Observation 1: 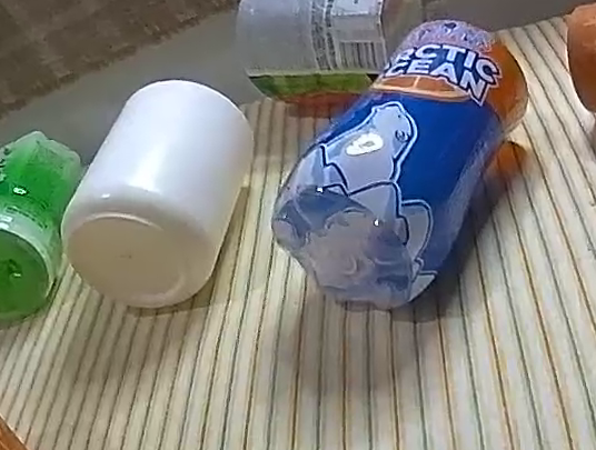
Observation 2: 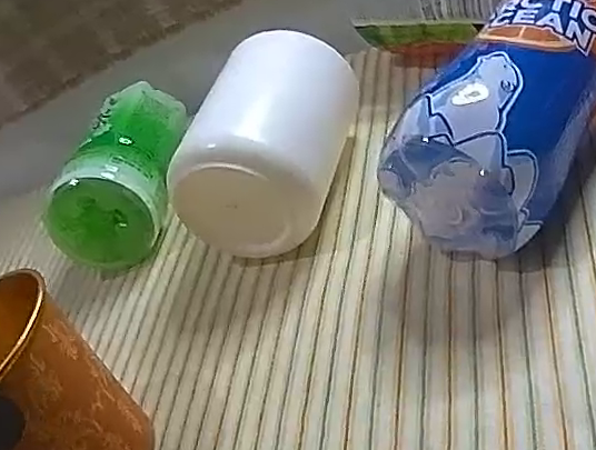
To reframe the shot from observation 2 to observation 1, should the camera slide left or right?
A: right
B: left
A: right
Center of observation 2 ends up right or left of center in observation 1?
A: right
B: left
B: left
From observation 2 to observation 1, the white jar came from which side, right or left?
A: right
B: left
A: right
